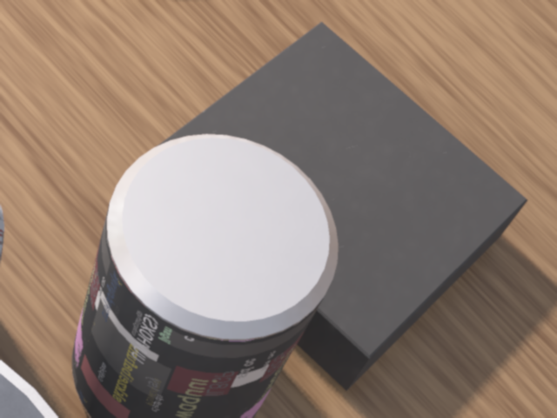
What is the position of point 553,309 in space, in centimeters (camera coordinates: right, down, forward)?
(11.6, 4.3, 56.0)

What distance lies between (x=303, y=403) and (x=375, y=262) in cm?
6.1

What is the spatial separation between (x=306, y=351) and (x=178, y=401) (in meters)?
0.094

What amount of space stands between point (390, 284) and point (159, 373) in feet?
0.395

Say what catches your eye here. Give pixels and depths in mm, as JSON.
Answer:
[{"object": "box", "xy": [372, 190], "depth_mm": 530}]

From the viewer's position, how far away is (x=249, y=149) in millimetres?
429

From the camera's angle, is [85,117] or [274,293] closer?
[274,293]

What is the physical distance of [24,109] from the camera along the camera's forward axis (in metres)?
0.549

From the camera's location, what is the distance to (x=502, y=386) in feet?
1.755

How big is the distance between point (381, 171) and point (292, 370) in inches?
3.49

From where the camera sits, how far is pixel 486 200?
0.541 m

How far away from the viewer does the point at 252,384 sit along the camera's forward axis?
43.6 centimetres

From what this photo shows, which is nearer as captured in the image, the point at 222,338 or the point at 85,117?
the point at 222,338

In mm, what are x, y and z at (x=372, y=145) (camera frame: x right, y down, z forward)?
(38, -26, 542)

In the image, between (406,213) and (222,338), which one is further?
(406,213)

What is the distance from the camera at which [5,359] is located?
1.608 ft

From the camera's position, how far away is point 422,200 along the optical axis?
533mm

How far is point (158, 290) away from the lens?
1.296 ft
